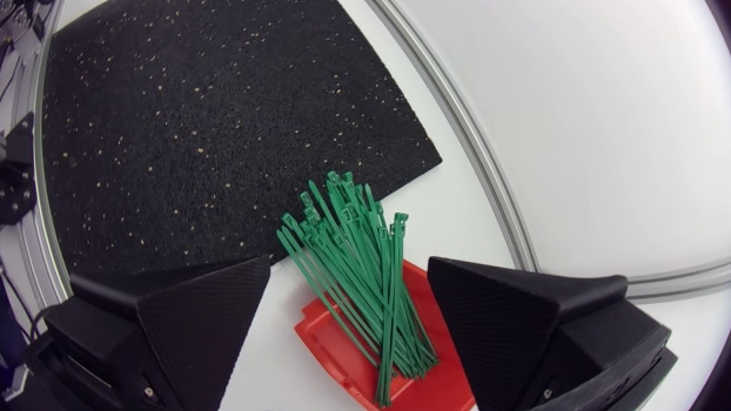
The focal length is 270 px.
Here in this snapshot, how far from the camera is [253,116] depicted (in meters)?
0.314

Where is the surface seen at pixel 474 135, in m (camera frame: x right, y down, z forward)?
(0.202, -0.127, 0.453)

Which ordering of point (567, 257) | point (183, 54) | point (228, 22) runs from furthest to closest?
point (567, 257)
point (228, 22)
point (183, 54)

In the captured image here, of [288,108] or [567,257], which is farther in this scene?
[567,257]

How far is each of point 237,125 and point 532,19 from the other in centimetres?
46.7

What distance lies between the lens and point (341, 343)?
32.7 centimetres

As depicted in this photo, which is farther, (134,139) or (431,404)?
(431,404)

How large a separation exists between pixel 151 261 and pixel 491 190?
0.563 metres

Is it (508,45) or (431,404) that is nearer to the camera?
(431,404)

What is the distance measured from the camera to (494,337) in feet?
0.202

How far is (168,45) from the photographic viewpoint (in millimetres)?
266

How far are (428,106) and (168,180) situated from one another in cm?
43.9

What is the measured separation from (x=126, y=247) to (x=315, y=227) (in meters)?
0.241

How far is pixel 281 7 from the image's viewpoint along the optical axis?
0.354 meters

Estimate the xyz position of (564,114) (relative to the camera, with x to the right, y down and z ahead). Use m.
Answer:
(0.326, -0.142, 0.326)

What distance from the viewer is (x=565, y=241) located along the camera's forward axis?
1.375ft

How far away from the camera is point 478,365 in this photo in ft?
0.222

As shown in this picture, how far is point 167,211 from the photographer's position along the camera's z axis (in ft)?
0.827

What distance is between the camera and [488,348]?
6.4cm

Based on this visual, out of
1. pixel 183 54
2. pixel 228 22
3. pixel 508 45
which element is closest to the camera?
pixel 183 54

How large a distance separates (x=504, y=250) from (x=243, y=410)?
0.540 meters

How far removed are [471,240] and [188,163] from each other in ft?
1.513

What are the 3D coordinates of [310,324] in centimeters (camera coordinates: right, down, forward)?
(-5.5, 12.3, 25.1)
